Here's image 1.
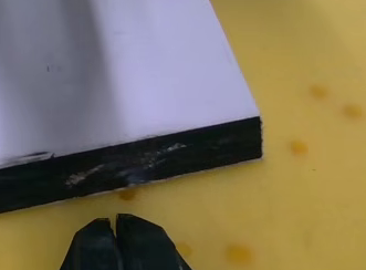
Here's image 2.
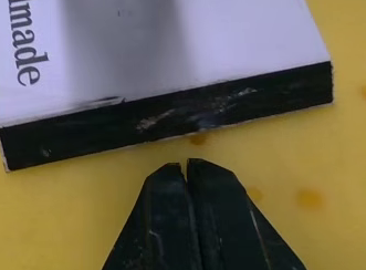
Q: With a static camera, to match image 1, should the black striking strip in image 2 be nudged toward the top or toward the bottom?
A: toward the bottom
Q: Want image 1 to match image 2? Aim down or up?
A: down
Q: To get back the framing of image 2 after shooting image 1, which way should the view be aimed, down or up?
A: down
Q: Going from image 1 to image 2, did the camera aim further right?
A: no
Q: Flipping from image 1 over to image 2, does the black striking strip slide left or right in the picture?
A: right
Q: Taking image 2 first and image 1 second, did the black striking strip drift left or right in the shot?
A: left
